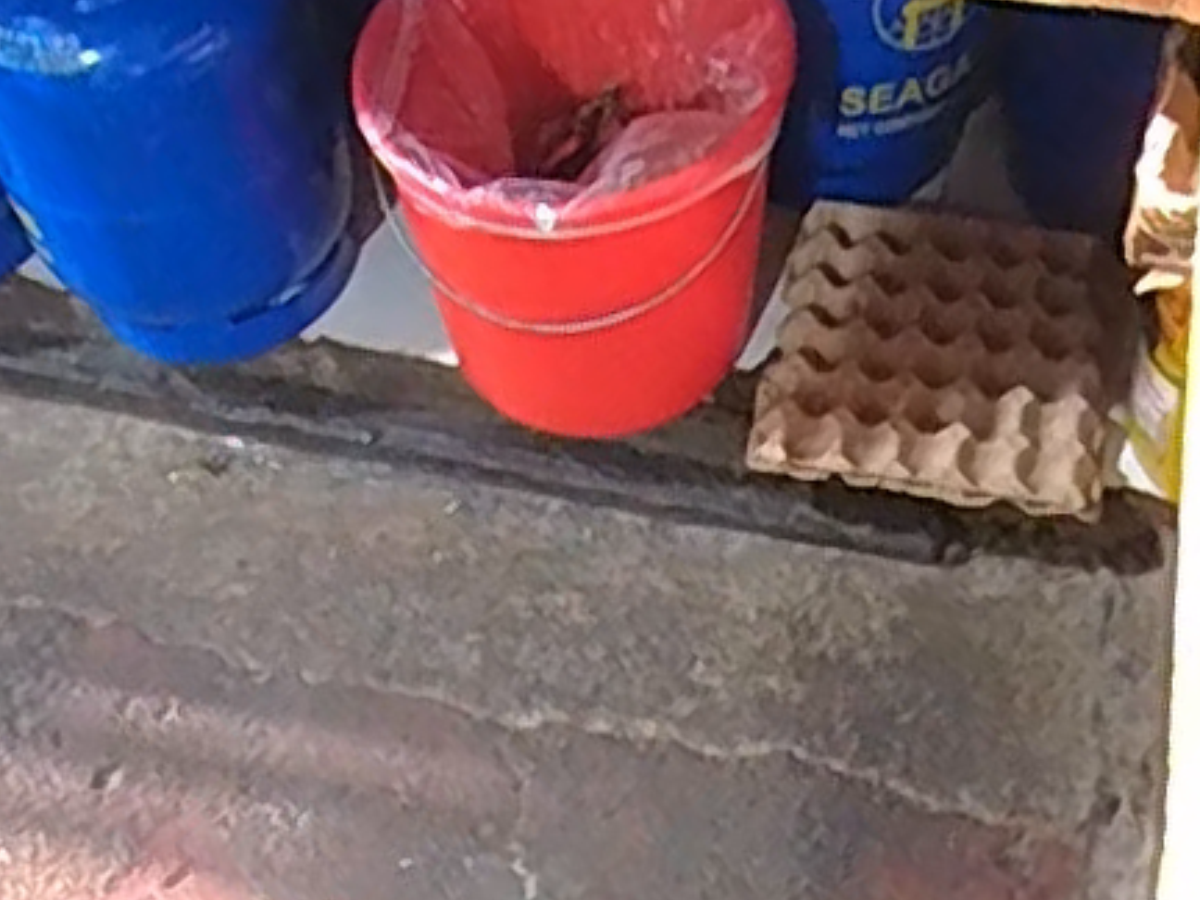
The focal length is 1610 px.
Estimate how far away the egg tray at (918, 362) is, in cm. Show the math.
Opposite edges: (775, 332), (1130, 394)
Actual span ≈ 32.1 cm
Span in the image = √((1130 - 775)² + (394 - 332)²) = 360 px
Depth = focal length · actual span / span in the image = 1610 · 32.1 / 360 = 143.6 cm
